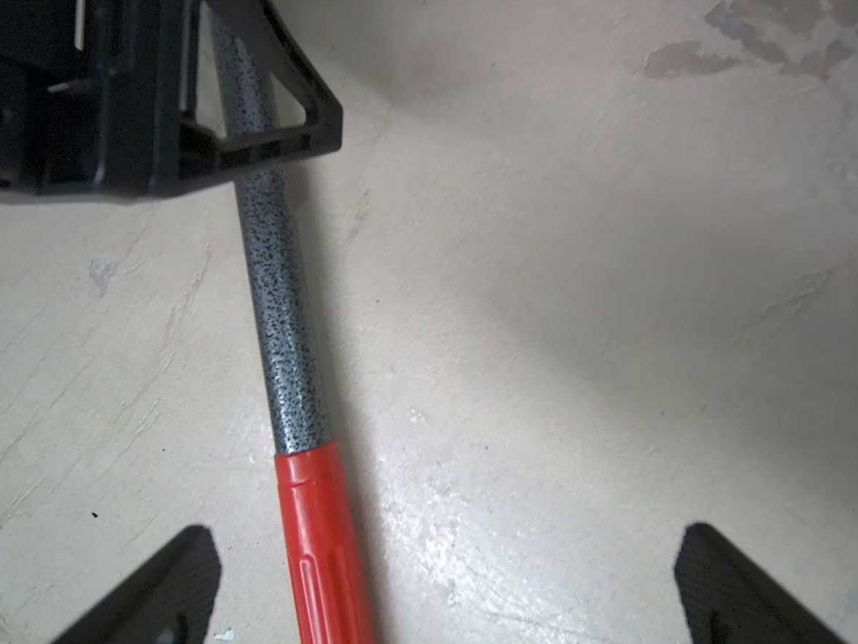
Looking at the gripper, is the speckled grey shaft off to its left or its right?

Left for the speckled grey shaft.

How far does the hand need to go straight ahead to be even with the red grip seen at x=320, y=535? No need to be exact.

66 mm along the approach axis.

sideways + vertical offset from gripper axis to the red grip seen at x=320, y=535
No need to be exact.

Shift 50 mm left and 79 mm down.

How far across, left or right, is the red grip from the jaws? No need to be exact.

Best guess: 50 mm left.

